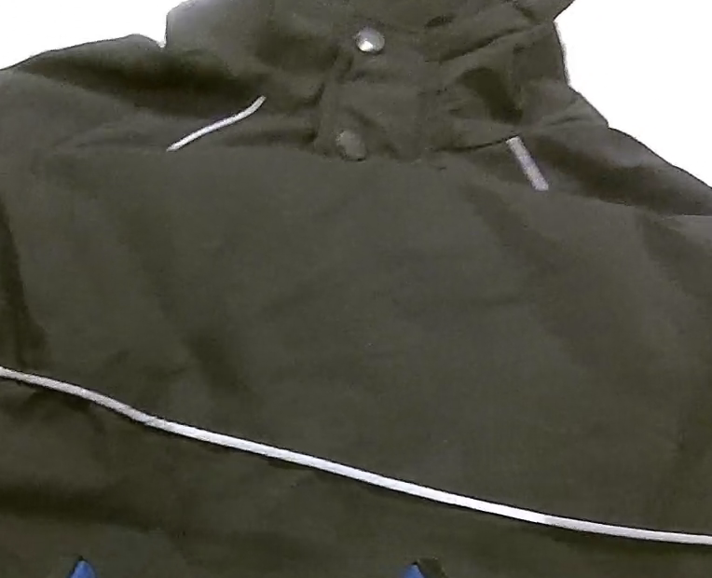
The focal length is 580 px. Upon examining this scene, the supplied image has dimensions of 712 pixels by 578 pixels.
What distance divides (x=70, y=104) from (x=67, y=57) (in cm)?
3.1

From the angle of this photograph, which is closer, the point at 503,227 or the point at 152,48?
the point at 503,227

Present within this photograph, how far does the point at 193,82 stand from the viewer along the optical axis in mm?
268

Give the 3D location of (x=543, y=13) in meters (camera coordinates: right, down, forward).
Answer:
(0.110, -0.159, 0.287)

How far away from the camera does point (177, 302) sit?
0.20 meters

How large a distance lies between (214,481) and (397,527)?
0.06 meters

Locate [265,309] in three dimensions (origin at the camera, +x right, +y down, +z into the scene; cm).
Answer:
(-3.1, 0.7, 19.8)

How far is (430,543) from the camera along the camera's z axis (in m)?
0.17

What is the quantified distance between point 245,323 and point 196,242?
37 millimetres

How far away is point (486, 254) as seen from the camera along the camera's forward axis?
8.66 inches

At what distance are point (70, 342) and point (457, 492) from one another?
0.467 feet

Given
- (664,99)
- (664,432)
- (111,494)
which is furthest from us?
(664,99)

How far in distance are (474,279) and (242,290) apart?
0.280 ft

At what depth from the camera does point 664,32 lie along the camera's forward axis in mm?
416

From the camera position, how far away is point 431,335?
201 millimetres

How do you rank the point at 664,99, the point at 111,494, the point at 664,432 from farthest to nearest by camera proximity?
the point at 664,99, the point at 664,432, the point at 111,494

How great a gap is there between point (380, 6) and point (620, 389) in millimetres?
235

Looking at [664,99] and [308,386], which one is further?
[664,99]

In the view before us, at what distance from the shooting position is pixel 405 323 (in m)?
0.20

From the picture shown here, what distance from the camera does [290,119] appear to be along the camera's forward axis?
26.1 cm

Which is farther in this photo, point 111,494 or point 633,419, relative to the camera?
point 633,419

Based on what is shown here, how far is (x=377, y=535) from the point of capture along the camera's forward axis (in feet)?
0.56

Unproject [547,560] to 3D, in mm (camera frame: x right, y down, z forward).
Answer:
(68, 87, 172)
